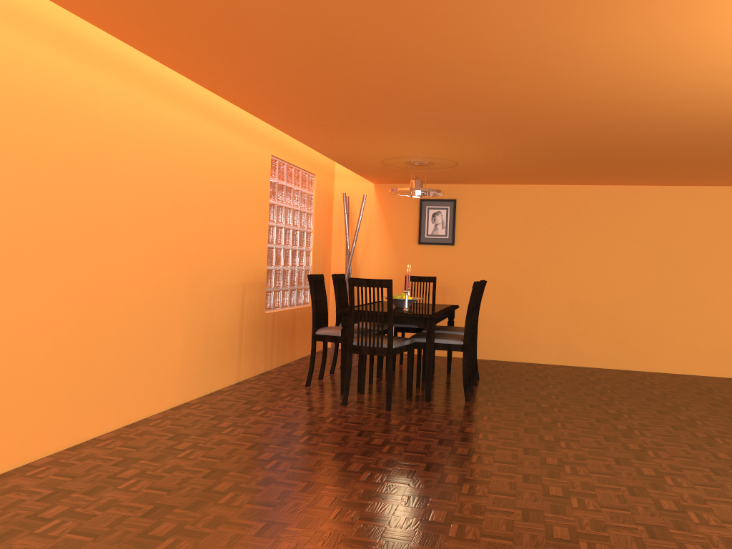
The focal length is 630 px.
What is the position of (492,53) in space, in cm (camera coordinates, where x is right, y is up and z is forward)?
(49, 85, 244)

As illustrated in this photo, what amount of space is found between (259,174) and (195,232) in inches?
41.1

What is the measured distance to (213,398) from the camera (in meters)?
4.01

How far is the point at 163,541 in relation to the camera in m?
1.97

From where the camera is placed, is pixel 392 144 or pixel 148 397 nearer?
pixel 148 397

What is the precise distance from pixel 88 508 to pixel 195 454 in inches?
26.5

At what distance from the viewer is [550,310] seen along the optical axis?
606 cm

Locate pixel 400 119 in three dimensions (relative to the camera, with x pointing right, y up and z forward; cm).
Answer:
(20, 88, 360)

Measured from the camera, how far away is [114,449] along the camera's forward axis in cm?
288

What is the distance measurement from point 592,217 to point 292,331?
2.98 m

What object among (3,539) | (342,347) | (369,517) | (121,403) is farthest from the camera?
(342,347)

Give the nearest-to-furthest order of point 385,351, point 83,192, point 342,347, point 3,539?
point 3,539 → point 83,192 → point 385,351 → point 342,347

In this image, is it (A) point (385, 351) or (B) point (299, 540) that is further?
(A) point (385, 351)

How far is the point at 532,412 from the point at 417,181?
2.01 m

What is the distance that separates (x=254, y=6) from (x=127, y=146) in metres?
1.43

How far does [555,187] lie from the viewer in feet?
19.8

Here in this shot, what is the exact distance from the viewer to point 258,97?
323 centimetres

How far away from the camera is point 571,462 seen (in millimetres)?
2957

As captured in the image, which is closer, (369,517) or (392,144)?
(369,517)

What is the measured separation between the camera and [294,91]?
121 inches

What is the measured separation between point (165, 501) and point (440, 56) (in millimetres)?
1973

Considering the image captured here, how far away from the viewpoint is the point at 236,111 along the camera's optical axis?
436 centimetres

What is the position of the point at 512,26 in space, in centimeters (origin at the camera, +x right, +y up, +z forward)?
(50, 84, 216)
